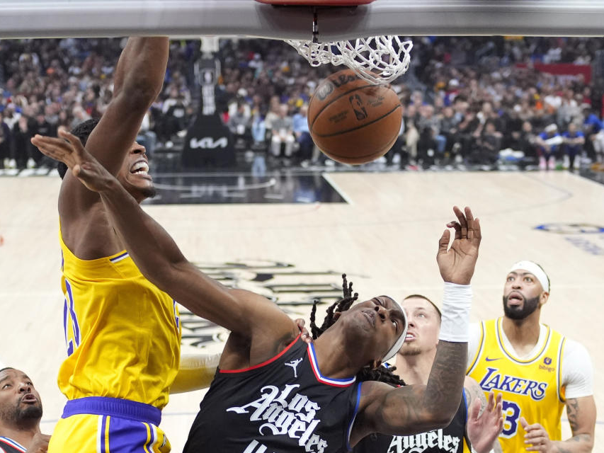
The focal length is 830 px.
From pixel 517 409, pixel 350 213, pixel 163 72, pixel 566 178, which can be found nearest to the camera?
pixel 163 72

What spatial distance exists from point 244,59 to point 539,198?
11.9 m

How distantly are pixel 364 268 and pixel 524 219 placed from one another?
4.01m

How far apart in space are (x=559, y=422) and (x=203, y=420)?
2.42 metres

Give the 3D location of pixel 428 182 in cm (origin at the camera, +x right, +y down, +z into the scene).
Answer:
(243, -84, 1613)

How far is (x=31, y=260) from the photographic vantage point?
1056 centimetres

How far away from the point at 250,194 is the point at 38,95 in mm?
8636

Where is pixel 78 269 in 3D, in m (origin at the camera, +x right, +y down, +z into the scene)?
(-0.80, 0.15, 2.98)

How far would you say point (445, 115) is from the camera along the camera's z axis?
19016 millimetres

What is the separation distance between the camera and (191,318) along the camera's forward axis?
814 centimetres

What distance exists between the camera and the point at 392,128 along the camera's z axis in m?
3.52

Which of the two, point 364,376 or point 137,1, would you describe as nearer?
point 137,1

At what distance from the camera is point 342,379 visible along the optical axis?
2.98 m

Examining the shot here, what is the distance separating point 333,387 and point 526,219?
10522mm

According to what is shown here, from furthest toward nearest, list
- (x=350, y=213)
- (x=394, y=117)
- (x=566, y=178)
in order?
(x=566, y=178), (x=350, y=213), (x=394, y=117)

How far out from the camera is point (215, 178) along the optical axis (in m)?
16.8

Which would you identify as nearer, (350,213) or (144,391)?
(144,391)

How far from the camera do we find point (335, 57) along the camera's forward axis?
128 inches

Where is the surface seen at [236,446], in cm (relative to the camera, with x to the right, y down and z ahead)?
(-22, 75, 282)

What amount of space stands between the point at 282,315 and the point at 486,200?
11927 mm

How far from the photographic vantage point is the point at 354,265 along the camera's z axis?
397 inches

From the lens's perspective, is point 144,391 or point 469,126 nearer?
point 144,391

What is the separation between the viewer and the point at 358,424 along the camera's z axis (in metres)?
2.98
